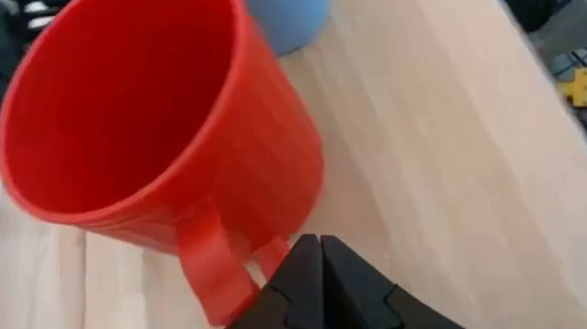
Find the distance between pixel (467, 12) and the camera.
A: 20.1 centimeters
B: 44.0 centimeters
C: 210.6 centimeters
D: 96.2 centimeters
A
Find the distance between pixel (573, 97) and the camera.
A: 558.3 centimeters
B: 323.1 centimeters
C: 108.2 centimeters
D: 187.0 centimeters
C
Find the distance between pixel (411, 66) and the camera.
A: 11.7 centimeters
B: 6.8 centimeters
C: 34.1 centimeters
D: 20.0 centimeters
D
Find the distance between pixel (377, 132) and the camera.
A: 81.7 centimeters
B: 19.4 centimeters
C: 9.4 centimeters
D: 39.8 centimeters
B
